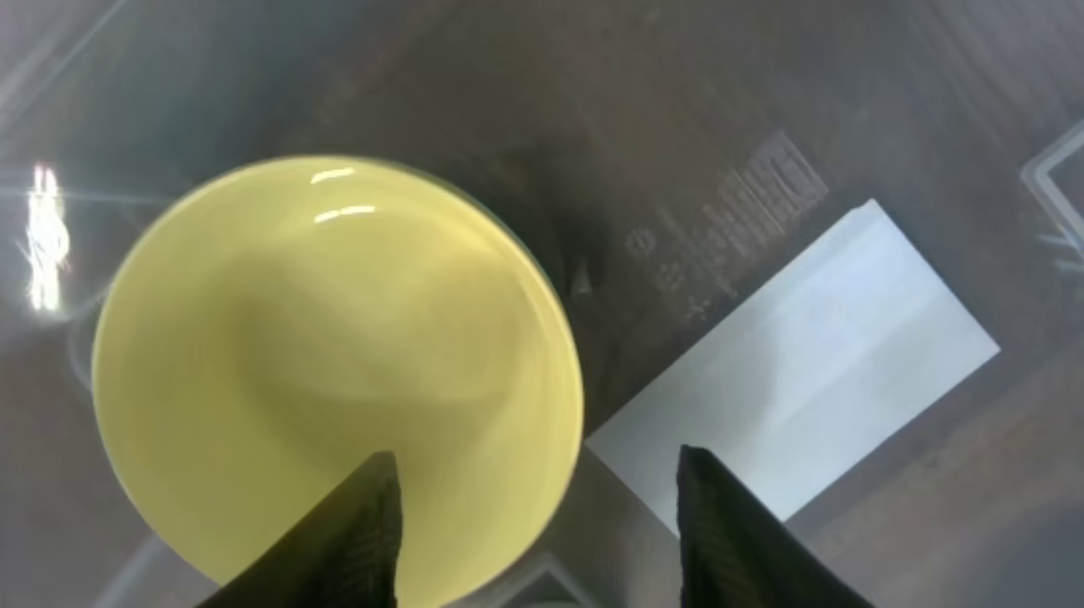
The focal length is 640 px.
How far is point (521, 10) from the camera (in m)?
0.198
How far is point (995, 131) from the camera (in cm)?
20.0
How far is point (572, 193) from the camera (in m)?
0.206
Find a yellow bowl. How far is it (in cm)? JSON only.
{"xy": [332, 326], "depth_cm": 19.6}
